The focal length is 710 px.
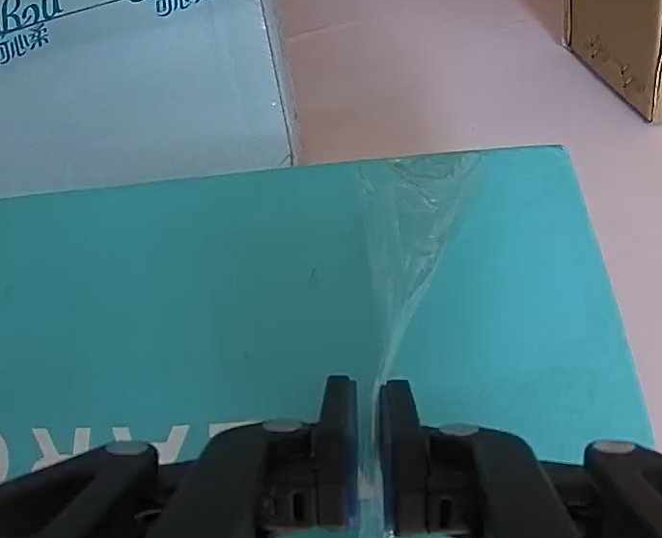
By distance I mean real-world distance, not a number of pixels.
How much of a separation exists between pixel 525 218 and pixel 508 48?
361mm

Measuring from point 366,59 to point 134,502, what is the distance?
1.587 feet

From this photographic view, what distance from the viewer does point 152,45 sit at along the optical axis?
1.109 feet

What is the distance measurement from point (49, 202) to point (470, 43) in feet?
1.30

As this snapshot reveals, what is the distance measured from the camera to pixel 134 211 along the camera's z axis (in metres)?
0.20

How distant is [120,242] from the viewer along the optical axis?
199mm

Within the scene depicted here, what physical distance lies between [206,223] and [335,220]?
0.04 metres

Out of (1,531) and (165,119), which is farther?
(165,119)

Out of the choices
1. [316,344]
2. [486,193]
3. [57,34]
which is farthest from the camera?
[57,34]

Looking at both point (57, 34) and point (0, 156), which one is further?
point (0, 156)

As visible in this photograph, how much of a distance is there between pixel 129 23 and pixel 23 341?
201mm

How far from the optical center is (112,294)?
0.19m

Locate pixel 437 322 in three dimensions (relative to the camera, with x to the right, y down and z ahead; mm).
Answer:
(26, 13, 174)

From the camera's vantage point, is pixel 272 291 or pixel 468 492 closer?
pixel 468 492

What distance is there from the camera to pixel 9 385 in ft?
0.58

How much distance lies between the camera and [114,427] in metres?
0.17

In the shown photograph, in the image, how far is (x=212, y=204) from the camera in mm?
203

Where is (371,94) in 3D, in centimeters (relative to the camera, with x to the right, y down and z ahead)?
(2.7, -12.0, 48.5)

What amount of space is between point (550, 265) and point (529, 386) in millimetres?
36

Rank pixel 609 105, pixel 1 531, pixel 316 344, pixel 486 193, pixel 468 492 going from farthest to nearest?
pixel 609 105 → pixel 486 193 → pixel 316 344 → pixel 468 492 → pixel 1 531

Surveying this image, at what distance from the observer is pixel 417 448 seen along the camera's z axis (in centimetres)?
10.0

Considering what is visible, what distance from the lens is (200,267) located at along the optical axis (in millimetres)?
191

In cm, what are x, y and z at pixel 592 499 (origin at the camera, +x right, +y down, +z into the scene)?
(3.3, 3.0, 8.4)
